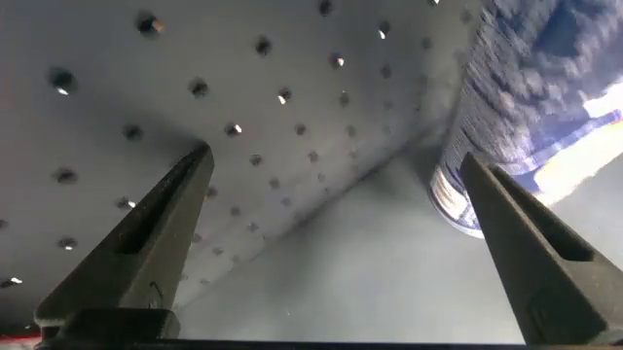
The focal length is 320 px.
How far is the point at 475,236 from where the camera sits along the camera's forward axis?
8.11 inches

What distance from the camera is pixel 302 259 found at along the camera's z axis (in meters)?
0.219

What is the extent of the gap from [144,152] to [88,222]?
0.036m

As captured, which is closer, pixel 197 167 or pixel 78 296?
pixel 78 296

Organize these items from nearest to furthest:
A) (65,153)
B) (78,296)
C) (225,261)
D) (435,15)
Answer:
(78,296) → (65,153) → (435,15) → (225,261)

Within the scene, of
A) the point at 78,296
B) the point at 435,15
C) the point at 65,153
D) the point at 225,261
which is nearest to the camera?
the point at 78,296

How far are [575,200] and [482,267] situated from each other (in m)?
0.081

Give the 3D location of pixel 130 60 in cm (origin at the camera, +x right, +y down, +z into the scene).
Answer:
(-4.8, -3.2, 8.8)

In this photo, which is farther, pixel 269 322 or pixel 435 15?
pixel 269 322

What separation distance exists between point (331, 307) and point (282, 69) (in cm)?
14.9

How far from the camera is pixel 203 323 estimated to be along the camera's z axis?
21.0 cm

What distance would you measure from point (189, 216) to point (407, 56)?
125mm

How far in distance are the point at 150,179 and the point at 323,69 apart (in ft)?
0.262

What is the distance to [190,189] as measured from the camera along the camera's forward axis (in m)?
0.106

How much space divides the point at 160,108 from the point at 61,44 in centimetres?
3.0

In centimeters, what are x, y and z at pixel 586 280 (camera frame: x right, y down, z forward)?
(6.4, 2.4, 7.4)

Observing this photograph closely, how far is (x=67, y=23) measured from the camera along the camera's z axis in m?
0.075

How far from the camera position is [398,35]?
14.3 centimetres

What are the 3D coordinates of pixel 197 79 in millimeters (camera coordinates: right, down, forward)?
(-36, -31, 103)

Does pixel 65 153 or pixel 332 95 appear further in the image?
pixel 332 95

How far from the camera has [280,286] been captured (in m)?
0.213

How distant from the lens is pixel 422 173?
0.231 meters

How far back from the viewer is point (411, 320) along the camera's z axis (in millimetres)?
191
